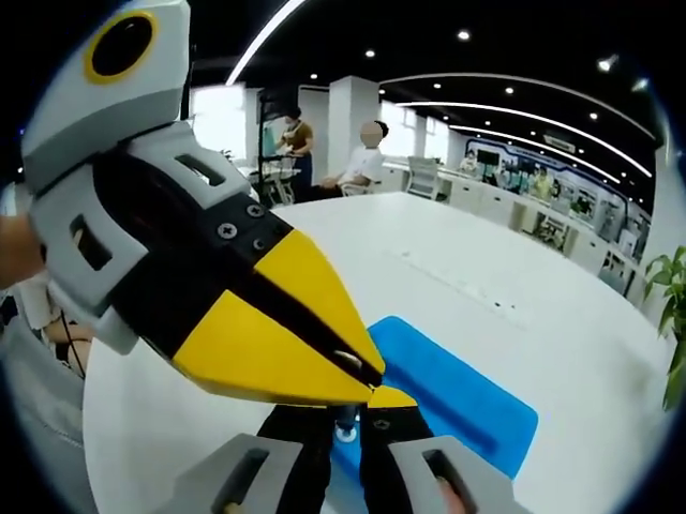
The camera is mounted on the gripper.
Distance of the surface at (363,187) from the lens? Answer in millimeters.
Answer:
1959
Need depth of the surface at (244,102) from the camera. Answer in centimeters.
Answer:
304.5
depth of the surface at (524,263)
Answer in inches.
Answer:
17.4
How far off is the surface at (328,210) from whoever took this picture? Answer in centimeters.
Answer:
69.4
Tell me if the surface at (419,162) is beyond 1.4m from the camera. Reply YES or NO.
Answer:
YES
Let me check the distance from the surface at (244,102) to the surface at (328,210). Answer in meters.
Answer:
4.232
